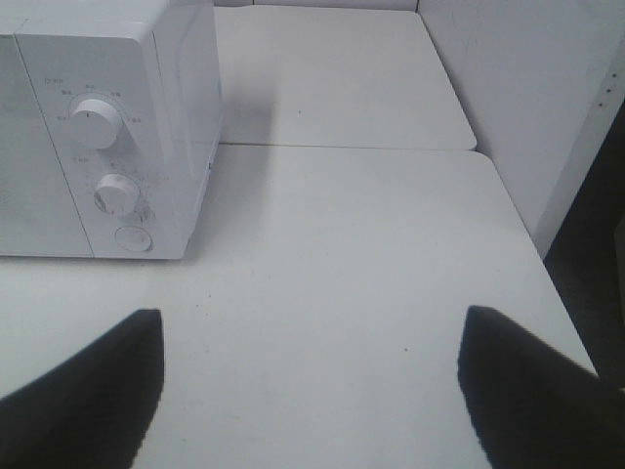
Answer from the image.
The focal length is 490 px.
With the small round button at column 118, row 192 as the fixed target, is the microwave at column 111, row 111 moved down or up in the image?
down
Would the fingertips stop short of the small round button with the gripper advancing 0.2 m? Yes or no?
yes
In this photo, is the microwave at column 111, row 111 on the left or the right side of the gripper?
left
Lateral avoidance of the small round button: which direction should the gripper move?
right
